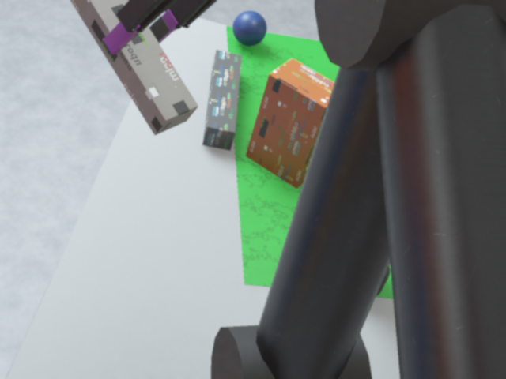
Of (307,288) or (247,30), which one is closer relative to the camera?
(307,288)

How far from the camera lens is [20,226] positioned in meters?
2.249

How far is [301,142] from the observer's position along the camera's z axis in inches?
45.86

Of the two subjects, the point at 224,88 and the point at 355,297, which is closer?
the point at 355,297

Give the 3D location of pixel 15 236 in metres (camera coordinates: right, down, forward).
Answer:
(-0.622, 0.123, 2.220)

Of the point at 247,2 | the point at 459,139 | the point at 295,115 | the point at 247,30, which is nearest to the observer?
the point at 459,139

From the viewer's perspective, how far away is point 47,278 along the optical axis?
214.5 cm

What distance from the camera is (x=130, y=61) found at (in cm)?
85.1

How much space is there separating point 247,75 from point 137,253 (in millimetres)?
444

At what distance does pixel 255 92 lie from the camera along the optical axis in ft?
4.458

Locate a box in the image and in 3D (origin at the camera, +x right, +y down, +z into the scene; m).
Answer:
(222, 101), at (-0.045, -0.131, 1.263)

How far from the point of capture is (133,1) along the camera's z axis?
2.626 ft

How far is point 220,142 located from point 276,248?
200mm

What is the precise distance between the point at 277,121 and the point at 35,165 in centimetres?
141.4

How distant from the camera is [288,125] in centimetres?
116.4

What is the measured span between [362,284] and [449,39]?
0.744 feet

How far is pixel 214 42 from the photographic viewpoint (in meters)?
1.438

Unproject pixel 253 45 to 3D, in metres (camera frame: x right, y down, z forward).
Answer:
(0.001, -0.245, 1.438)
